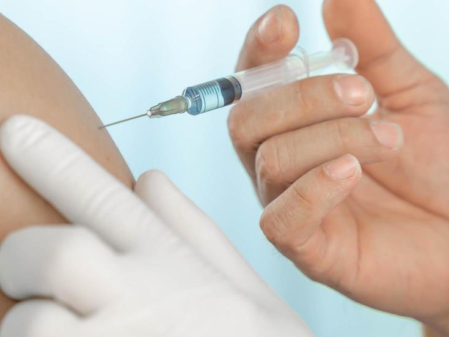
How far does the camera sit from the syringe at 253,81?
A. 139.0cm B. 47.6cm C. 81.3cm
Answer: B.
